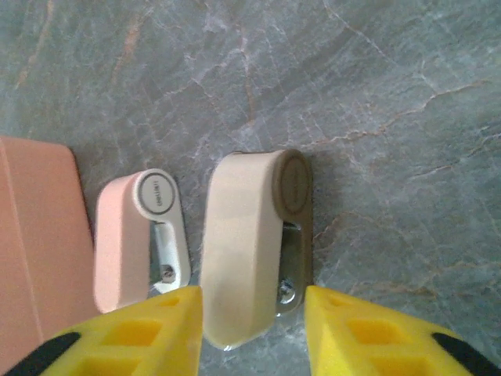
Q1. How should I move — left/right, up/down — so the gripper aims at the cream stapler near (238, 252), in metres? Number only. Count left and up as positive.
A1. (0.005, 0.012)

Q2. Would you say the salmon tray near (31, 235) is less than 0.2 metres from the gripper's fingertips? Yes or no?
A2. yes

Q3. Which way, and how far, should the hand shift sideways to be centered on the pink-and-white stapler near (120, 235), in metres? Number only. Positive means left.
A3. 0.059

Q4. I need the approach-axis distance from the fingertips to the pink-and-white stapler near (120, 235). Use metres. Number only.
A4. 0.043

